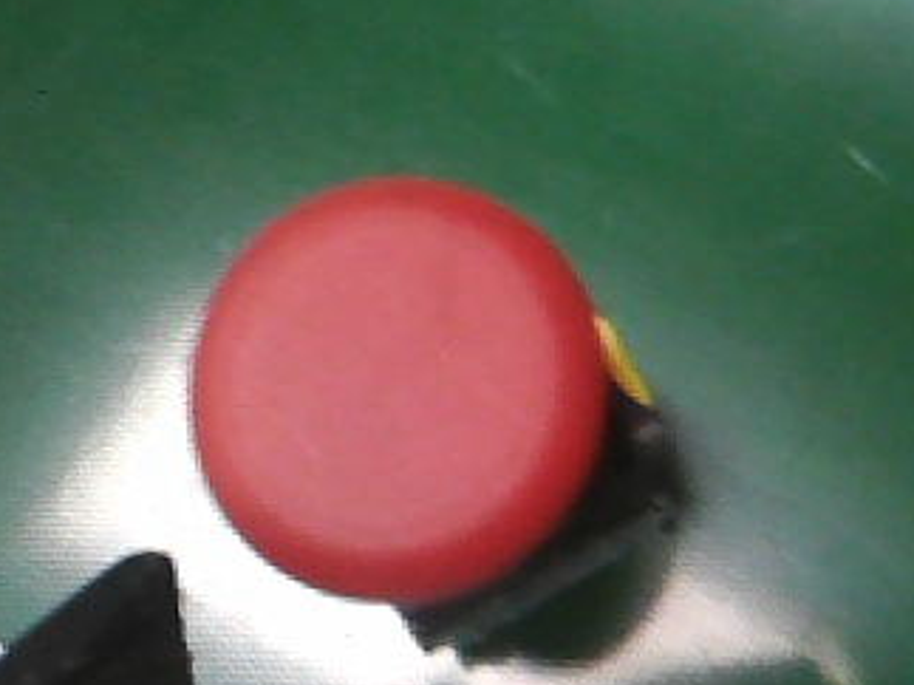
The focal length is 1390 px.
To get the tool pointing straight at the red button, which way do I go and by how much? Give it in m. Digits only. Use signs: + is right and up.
[-0.020, 0.023]

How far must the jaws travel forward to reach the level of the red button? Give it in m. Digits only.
0.006

